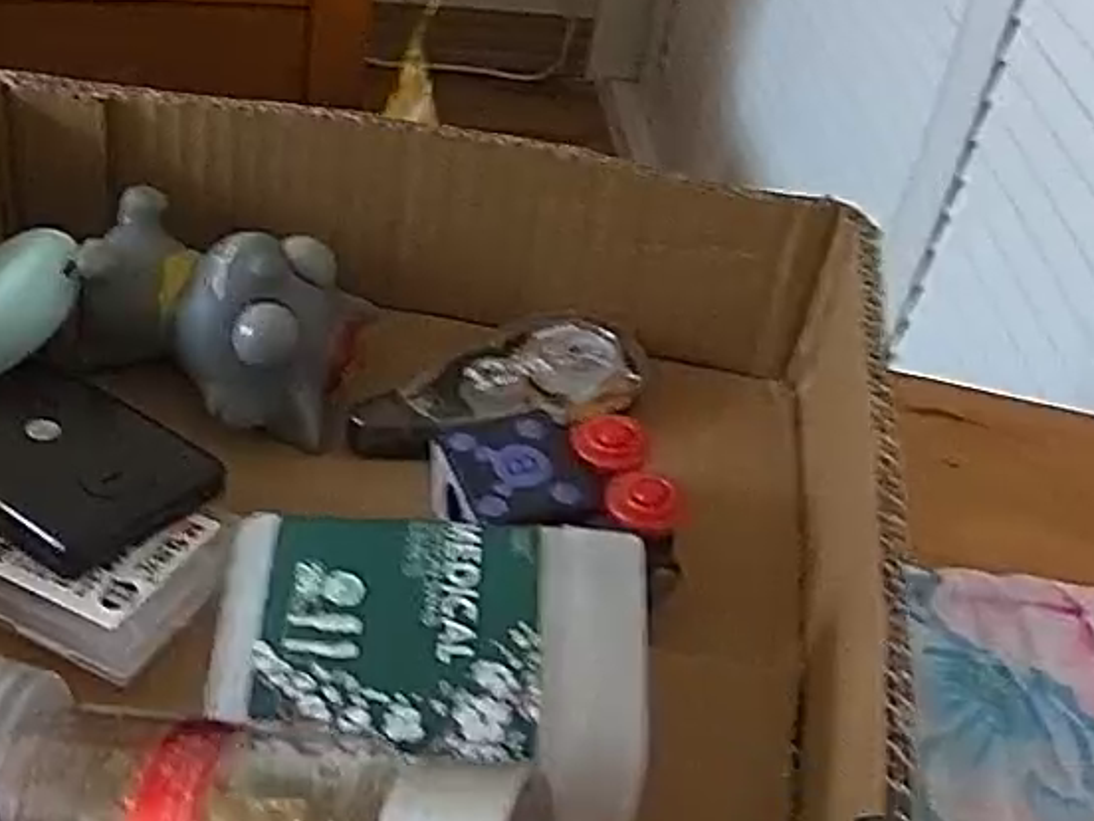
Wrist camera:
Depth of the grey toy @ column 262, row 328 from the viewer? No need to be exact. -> 364mm.
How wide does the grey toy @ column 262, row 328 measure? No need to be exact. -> 45mm.
